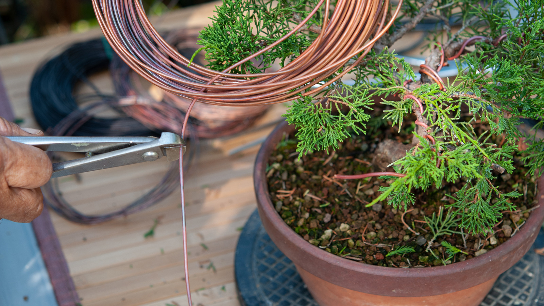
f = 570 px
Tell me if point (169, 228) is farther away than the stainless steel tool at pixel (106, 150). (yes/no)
yes
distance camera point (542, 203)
I'd estimate 50.0 cm.
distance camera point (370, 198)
55.1 cm from the camera.
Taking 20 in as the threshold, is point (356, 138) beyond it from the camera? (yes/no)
yes
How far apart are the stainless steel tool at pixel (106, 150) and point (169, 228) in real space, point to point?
Somewhere around 23.5 cm.
